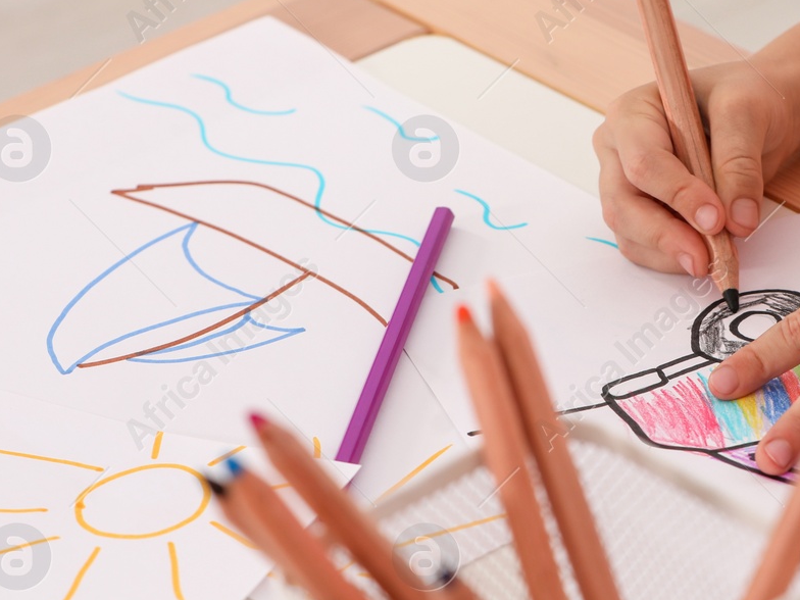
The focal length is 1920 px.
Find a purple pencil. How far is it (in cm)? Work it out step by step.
Position in the image: (394, 337)
Edge pixels: (345, 461), (447, 206)
Apparent span = √((447 − 345)² + (461 − 206)²) = 275 px
Physical span ≈ 9.3 cm
Distance from the camera = focal length × physical span / apparent span = 1920 × 9.3 / 275 = 64.9 cm
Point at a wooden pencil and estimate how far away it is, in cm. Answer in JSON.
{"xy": [567, 495], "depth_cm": 43.4}
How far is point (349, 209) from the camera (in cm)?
72.9
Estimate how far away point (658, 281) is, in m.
0.70
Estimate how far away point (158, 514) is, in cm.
59.2
